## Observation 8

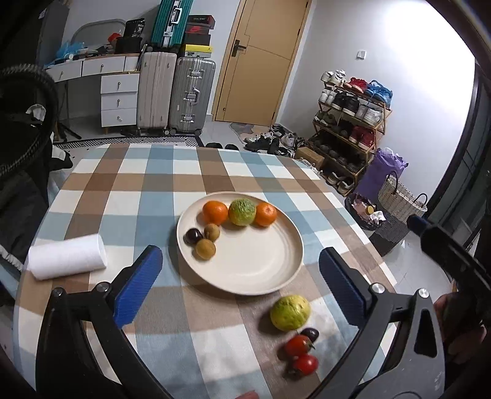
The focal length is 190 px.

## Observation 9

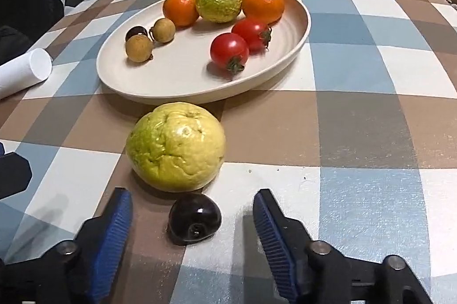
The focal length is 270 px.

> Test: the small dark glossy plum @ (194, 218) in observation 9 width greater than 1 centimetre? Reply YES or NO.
YES
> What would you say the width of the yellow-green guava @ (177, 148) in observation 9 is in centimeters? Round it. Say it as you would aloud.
Five centimetres
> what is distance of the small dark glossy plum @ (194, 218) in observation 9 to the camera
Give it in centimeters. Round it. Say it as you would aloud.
Thirteen centimetres
